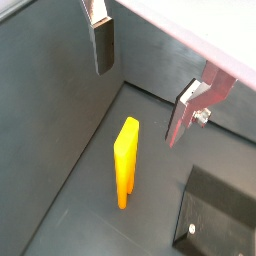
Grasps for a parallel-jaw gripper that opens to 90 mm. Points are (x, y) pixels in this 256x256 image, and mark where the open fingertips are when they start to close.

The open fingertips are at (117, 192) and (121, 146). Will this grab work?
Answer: No

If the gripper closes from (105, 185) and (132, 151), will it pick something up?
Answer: No

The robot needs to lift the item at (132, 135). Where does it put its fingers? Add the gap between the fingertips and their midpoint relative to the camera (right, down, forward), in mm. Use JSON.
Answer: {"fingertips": [[113, 145], [140, 163]], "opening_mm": 39, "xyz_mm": [2, 23, 195]}

